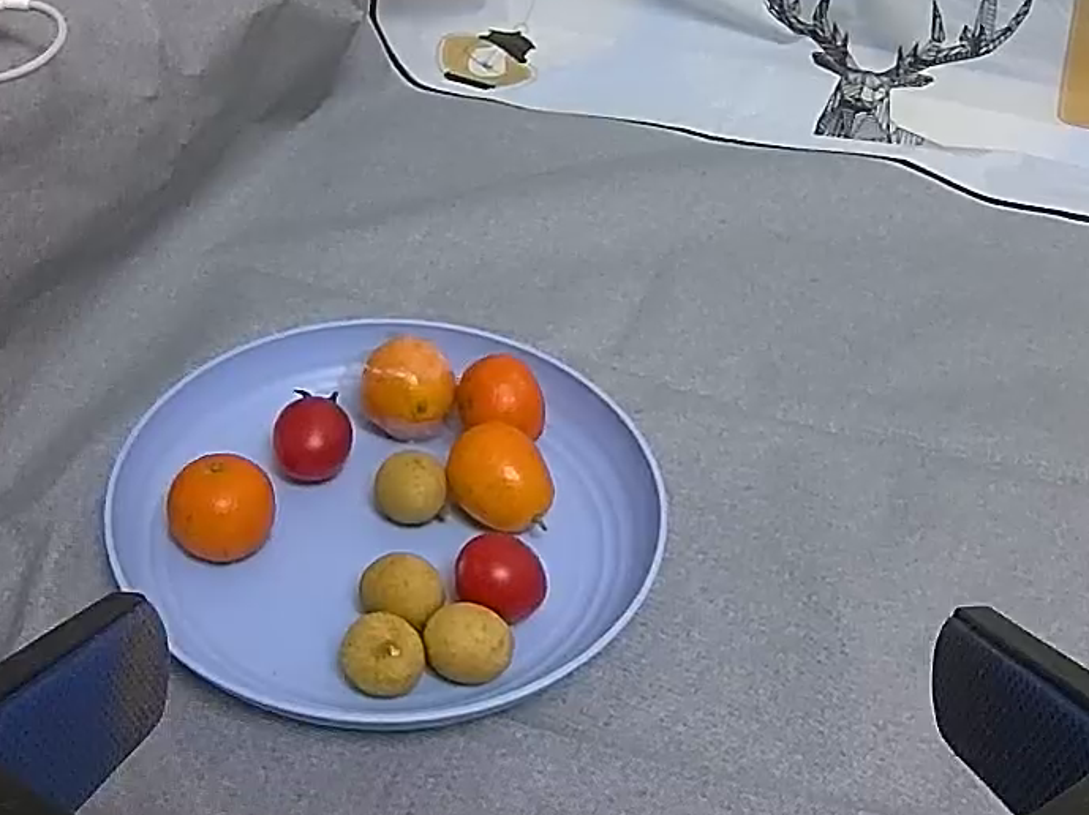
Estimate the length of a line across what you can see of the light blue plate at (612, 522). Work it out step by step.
Real size ≈ 19.6 cm
Opposite edges: (103, 525), (666, 525)
Size in the image = 666 - 103 = 563 px
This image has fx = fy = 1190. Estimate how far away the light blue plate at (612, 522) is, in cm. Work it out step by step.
Depth = focal length * real size / size in the image = 1190 * 19.6 / 563 = 41.4 cm
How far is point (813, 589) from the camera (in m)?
0.412
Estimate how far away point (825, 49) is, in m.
0.734
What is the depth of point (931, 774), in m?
0.348
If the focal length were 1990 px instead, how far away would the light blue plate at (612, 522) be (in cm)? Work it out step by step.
Depth = focal length * real size / size in the image = 1990 * 19.6 / 563 = 69.3 cm
